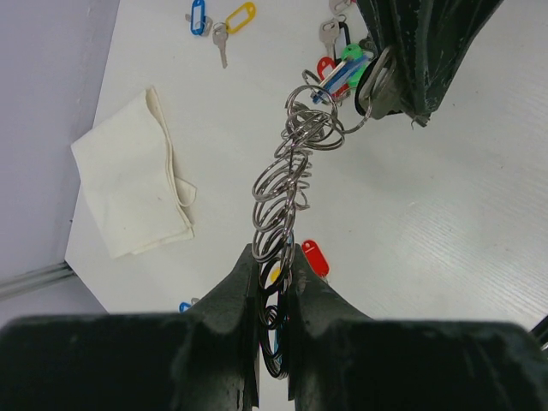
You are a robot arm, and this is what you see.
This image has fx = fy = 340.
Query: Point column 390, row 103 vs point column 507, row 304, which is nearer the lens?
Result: point column 390, row 103
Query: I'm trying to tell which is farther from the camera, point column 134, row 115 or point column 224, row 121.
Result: point column 134, row 115
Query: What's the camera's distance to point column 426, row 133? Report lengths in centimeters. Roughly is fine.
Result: roughly 33 cm
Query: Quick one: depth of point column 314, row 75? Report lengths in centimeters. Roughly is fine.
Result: roughly 38 cm
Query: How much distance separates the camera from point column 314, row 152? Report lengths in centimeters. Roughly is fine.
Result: roughly 39 cm
